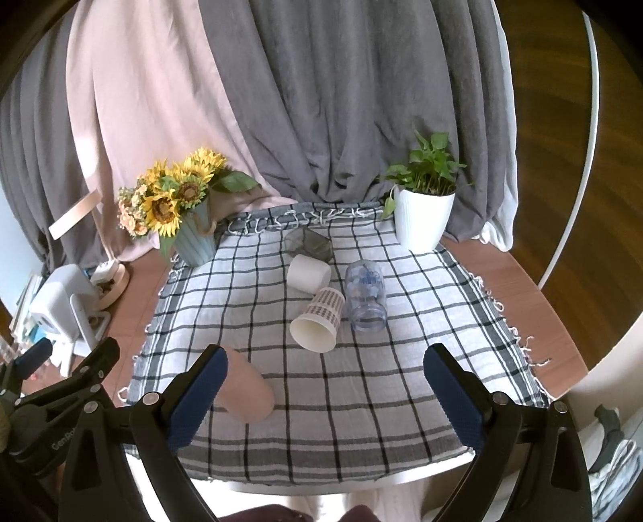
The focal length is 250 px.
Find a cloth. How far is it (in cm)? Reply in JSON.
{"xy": [358, 412], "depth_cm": 30.6}
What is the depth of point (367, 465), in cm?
24.5
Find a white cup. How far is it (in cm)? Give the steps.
Location: (309, 274)
Endpoints: (288, 268), (329, 282)
Size in pixels = √((329 − 288)² + (282 − 268)²) = 43 px
True size ≈ 8.0 cm
Distance = focal length × true size / size in pixels = 250 × 8.0 / 43 = 46.5 cm
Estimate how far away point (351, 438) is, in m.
0.277
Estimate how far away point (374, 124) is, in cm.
51.5
